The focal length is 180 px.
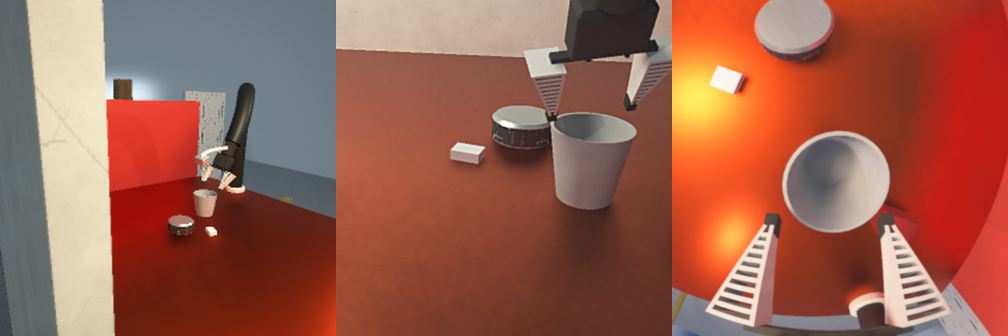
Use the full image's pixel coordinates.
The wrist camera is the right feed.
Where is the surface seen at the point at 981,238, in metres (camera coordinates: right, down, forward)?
(0.445, 0.217, 0.394)

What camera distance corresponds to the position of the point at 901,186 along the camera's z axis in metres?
0.246

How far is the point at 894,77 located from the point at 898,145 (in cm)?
9.0

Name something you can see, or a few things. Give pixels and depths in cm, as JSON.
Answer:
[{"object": "cup", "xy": [836, 181], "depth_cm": 22.0}, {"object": "can", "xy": [794, 28], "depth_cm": 13.3}, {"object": "block", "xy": [900, 220], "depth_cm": 22.1}]

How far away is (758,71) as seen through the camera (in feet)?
0.552

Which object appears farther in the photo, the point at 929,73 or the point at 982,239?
the point at 982,239

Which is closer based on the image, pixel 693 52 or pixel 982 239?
pixel 693 52

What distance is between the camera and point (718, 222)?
209mm

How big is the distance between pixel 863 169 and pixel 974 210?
1.056 ft

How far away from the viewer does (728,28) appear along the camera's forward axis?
0.140m

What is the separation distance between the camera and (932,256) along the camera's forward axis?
1.044 feet

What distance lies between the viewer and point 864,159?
0.173 m

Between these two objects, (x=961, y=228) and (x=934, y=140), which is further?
(x=961, y=228)

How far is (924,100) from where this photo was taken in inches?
8.52

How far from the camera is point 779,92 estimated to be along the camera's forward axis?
0.594 feet

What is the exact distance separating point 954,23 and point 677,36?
1.446 ft

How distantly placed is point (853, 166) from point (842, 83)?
0.325ft

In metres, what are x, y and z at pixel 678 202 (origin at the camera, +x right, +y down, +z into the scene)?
(-0.249, 0.055, 0.187)
